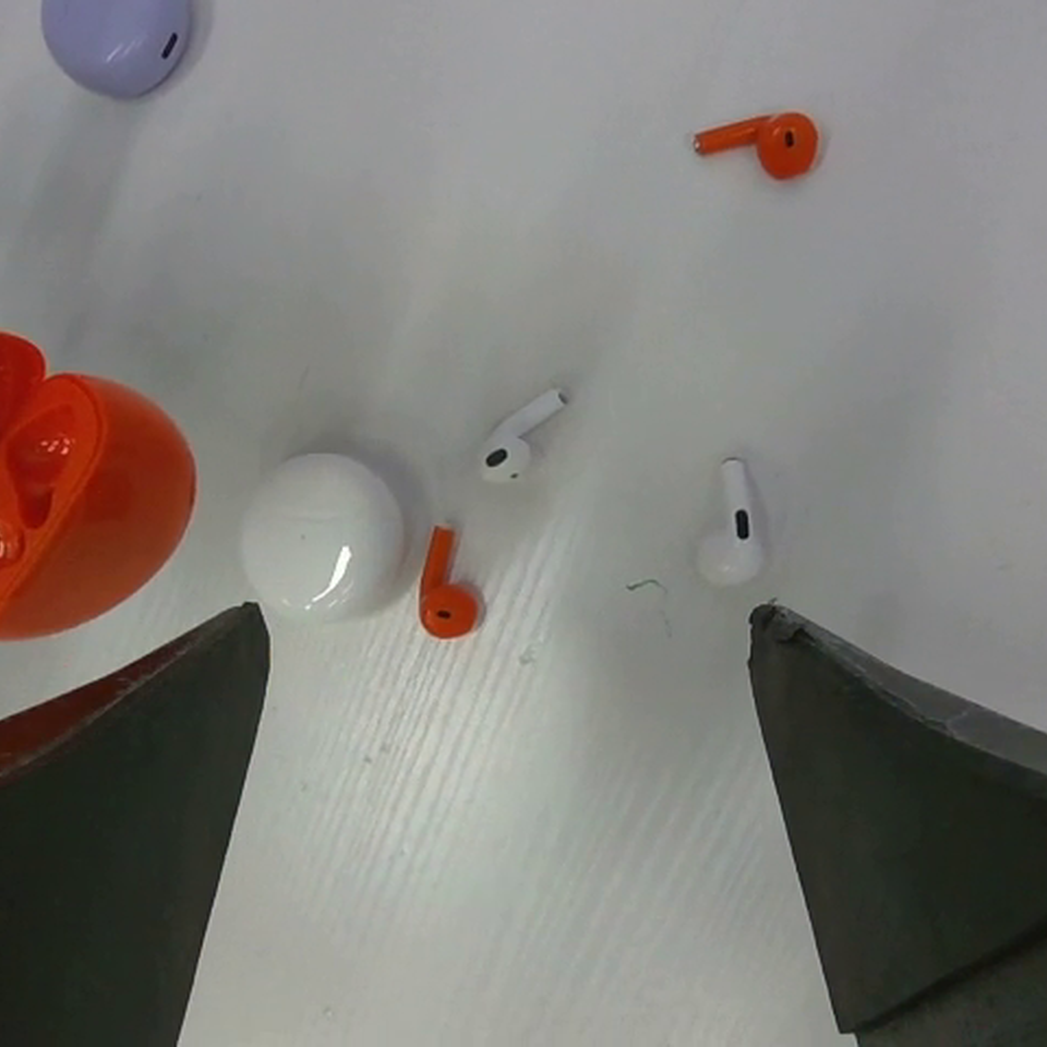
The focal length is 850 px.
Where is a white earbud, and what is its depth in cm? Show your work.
Position in the image: (509, 456)
Edges: (492, 480), (543, 394)
Size in the image = √((543 − 492)² + (480 − 394)²) = 100 px
Real size ≈ 2.9 cm
Depth = focal length × real size ÷ size in the image = 850 × 2.9 ÷ 100 = 24.6 cm
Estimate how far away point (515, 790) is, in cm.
24.1
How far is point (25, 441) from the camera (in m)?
0.130
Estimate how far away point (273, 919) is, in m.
0.258
